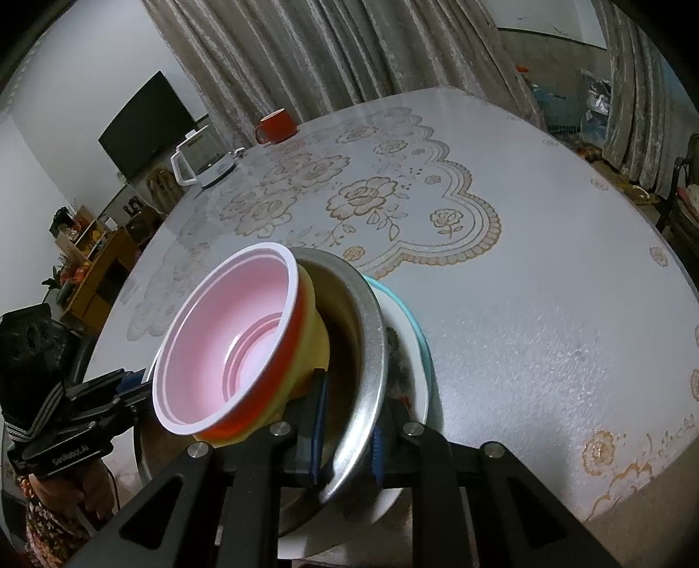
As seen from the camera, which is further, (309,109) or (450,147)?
(309,109)

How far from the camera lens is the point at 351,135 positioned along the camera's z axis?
1.557 ft

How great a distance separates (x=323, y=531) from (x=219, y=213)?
0.53 metres

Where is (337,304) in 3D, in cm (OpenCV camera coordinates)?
(-0.3, -0.1, 12.4)

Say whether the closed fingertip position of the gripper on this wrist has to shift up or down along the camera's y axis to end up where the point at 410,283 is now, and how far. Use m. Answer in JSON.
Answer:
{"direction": "up", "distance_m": 0.054}

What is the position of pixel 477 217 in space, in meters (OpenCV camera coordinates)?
(0.127, -0.084, 0.223)

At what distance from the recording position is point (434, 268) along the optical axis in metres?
0.21

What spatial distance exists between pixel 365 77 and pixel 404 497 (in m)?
1.99

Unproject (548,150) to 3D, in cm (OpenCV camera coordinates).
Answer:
(28.9, -21.9, 24.6)

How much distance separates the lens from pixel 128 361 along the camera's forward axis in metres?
0.31

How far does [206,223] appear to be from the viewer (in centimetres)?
47.7

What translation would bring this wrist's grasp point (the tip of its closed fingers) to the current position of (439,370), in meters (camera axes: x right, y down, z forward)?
(0.060, 0.005, 0.031)

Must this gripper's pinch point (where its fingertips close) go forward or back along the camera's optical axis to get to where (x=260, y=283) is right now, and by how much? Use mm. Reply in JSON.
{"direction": "forward", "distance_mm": 30}

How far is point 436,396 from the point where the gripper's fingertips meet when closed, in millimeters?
63

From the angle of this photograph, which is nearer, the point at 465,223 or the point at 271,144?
the point at 465,223

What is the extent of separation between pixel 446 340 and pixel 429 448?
11.2cm

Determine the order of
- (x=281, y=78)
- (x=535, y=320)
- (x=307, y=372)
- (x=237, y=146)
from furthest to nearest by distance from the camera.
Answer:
(x=237, y=146), (x=281, y=78), (x=535, y=320), (x=307, y=372)

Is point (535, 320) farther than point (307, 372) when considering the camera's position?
Yes

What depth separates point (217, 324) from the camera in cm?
17.1

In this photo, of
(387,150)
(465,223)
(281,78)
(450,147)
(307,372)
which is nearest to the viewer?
(307,372)

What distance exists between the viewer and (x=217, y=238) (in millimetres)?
405

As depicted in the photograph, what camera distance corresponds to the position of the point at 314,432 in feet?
0.25

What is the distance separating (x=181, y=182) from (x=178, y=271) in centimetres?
40.5

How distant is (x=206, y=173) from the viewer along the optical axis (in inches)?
24.80

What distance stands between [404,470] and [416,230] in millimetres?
218

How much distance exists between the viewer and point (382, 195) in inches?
11.61

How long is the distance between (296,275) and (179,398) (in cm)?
10.9
